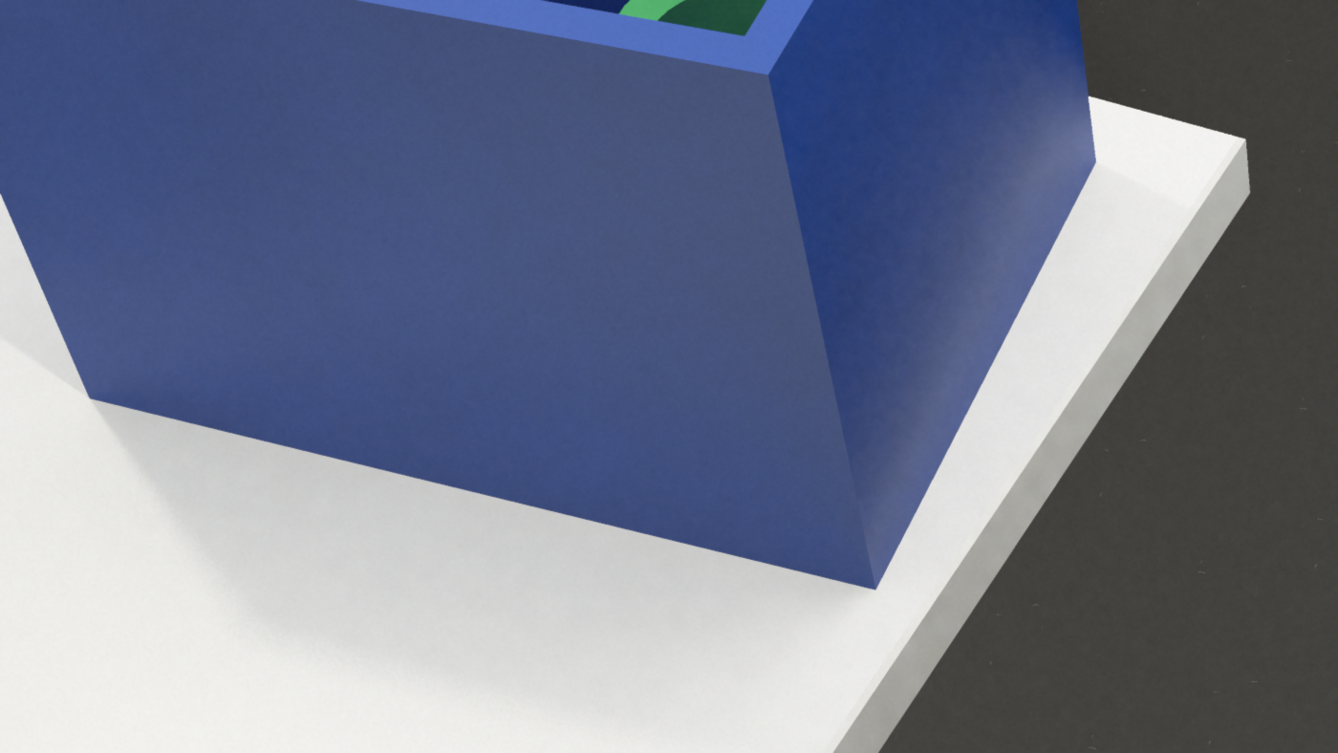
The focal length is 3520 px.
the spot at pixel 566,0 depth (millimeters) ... 1260
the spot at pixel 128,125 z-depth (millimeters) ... 1097
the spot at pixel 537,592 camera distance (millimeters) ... 1132
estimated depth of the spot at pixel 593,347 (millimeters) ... 1077
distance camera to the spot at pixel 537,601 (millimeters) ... 1129
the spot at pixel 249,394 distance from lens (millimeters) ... 1182
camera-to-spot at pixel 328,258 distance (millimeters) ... 1103
